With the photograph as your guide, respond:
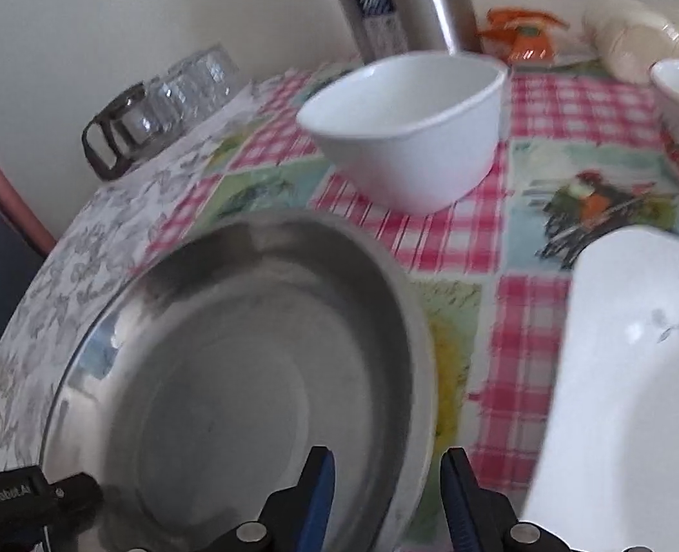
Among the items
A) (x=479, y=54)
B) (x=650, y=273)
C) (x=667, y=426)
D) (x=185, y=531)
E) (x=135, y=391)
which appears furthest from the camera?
(x=479, y=54)

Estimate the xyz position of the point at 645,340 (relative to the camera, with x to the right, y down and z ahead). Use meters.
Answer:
(0.113, 0.019, 0.115)

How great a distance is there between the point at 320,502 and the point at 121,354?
200mm

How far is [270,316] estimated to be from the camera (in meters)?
0.206

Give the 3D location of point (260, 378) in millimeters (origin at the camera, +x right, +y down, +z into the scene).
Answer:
(-39, 48, 185)

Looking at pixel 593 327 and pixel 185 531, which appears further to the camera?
pixel 185 531

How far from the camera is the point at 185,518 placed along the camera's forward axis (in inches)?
6.08

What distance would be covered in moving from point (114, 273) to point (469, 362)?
32.8cm

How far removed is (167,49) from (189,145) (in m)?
0.307

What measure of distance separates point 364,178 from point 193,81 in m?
0.410

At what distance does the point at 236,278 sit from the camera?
227 millimetres

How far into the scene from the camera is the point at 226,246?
0.228m

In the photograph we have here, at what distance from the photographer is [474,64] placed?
0.679ft

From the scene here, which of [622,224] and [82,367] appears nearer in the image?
[622,224]

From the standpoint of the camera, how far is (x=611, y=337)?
0.115 metres

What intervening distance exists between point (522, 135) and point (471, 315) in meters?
0.156

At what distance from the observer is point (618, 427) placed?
0.103 meters

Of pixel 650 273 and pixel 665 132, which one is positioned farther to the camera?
pixel 665 132

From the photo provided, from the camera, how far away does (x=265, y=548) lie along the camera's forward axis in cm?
6.5

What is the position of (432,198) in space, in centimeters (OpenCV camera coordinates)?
(4.9, -4.3, 20.9)

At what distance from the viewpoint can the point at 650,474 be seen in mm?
89

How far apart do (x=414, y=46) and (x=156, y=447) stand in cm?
38.0

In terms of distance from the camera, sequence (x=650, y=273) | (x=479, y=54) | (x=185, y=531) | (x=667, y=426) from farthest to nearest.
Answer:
(x=479, y=54) → (x=185, y=531) → (x=650, y=273) → (x=667, y=426)
